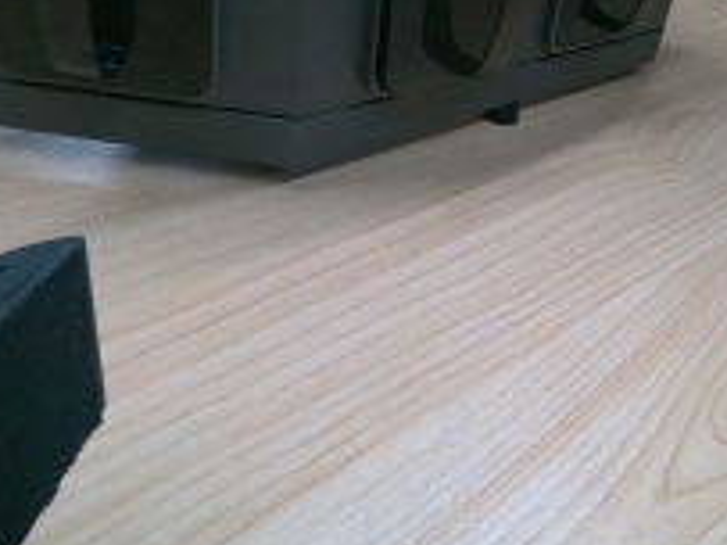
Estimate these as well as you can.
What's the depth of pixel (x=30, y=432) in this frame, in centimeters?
8.3 cm.

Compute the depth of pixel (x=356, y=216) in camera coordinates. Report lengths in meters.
0.327 m.

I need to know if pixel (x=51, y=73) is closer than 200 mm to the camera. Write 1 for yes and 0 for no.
0

